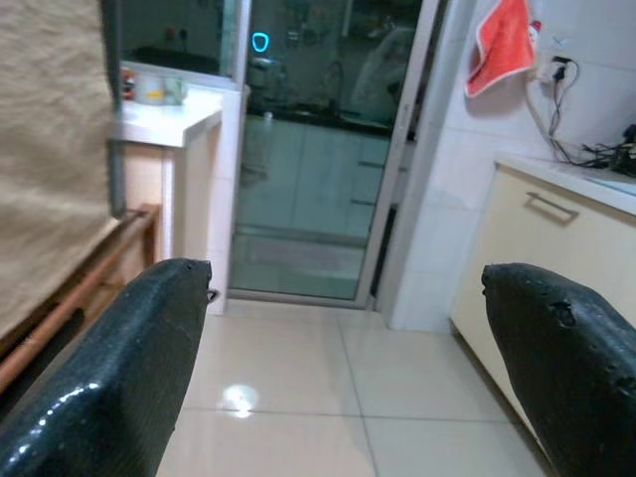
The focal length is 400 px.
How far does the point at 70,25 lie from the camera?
43.5cm

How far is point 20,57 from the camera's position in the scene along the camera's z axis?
36.4cm

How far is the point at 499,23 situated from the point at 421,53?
241 mm

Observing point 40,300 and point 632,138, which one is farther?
point 632,138

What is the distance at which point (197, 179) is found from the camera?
1017 mm

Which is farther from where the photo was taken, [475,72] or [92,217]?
[475,72]

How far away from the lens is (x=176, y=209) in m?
0.828

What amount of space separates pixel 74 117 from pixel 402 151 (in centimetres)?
108.5

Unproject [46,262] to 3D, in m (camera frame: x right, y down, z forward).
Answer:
(-0.291, 0.030, 0.427)

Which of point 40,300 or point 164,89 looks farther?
point 164,89

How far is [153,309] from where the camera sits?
71 mm

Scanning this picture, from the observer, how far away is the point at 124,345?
0.205 feet

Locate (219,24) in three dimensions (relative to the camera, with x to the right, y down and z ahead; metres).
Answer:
(-0.286, -0.607, 1.150)

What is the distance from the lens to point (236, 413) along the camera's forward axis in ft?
3.359

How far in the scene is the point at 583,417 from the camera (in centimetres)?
6.8

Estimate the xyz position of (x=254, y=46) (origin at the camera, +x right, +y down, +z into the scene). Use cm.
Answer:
(-19.4, -57.7, 122.3)

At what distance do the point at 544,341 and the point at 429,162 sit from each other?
127.6cm

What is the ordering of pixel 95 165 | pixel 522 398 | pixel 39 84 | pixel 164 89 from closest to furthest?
pixel 522 398, pixel 39 84, pixel 95 165, pixel 164 89

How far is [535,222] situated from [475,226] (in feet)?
0.824

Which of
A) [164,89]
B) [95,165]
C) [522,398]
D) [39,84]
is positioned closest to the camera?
[522,398]

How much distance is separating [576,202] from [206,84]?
3.363 feet

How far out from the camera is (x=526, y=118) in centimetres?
122.4

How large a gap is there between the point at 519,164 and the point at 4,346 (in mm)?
1243
